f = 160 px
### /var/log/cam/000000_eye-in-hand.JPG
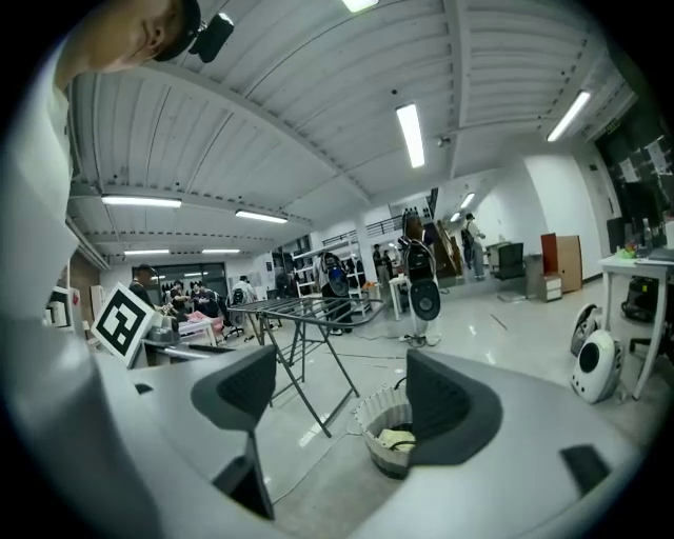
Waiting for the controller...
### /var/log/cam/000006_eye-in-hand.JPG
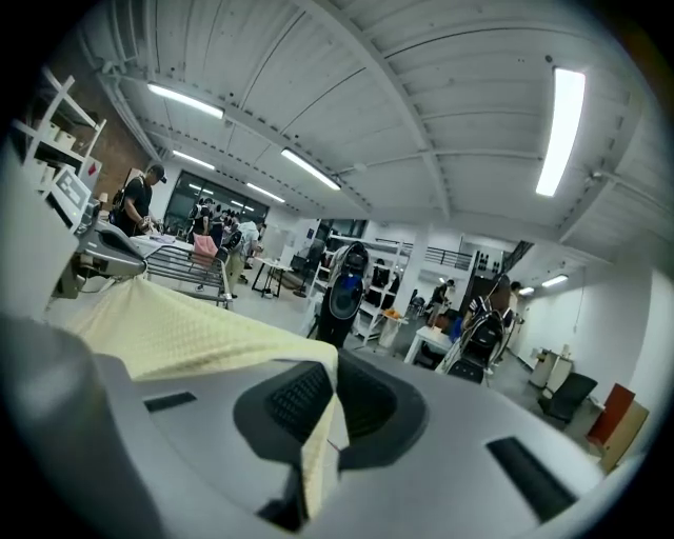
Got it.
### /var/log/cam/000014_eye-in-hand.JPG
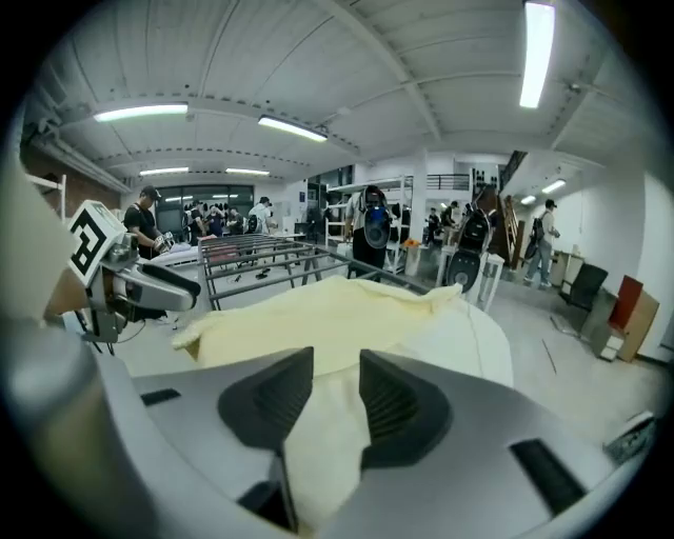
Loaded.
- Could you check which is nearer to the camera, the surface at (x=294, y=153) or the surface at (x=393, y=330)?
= surface at (x=393, y=330)
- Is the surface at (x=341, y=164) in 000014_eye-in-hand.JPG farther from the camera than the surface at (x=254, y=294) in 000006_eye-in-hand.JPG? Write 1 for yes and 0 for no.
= 1
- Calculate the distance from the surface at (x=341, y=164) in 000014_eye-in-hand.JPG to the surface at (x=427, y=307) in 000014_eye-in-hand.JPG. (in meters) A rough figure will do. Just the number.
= 4.7
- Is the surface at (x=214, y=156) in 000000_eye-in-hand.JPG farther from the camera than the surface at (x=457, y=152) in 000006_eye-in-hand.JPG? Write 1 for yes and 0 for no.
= 1
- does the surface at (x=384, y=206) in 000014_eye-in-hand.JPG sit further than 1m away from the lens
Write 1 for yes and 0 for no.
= 1
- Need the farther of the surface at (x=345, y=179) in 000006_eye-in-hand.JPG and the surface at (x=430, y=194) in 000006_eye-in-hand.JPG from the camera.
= surface at (x=345, y=179) in 000006_eye-in-hand.JPG
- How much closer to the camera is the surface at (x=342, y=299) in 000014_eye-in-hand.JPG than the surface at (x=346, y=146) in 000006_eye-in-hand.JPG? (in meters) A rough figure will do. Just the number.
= 1.7
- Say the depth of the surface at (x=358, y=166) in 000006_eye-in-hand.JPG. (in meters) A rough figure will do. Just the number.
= 2.0
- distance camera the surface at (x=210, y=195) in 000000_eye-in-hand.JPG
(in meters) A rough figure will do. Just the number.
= 2.2
